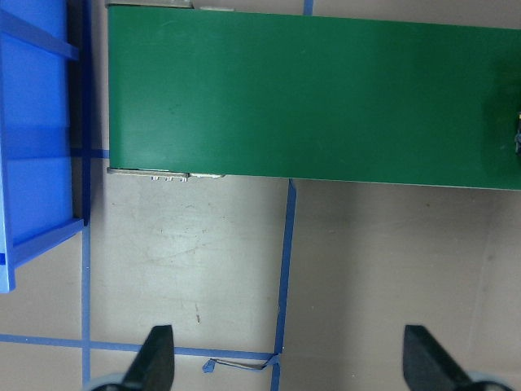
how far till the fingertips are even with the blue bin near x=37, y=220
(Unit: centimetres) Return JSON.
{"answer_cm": 20.5}

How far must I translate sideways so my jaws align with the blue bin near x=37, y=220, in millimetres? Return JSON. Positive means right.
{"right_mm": -232}

